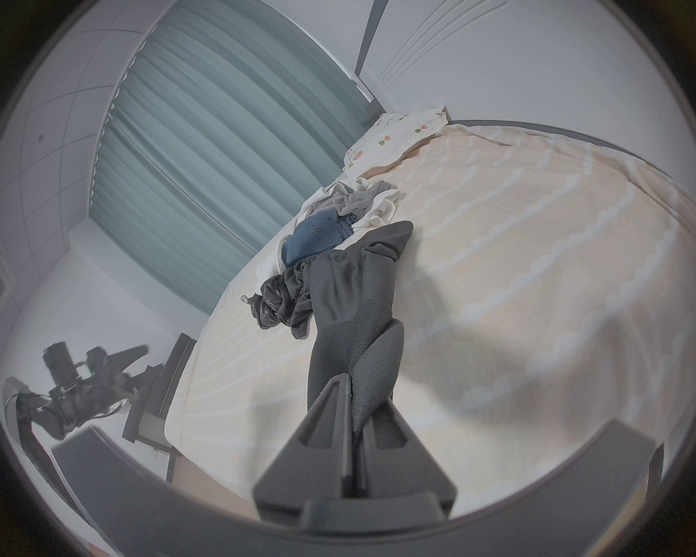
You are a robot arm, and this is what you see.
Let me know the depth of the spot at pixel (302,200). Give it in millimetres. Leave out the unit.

1562

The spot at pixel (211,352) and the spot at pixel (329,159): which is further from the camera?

spot at pixel (329,159)

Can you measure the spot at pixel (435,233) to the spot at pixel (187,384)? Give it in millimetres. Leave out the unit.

1274

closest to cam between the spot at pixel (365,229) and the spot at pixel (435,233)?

spot at pixel (435,233)

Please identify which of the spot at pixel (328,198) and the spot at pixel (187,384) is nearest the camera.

spot at pixel (328,198)

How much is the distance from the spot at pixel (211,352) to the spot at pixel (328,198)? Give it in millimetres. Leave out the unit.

860

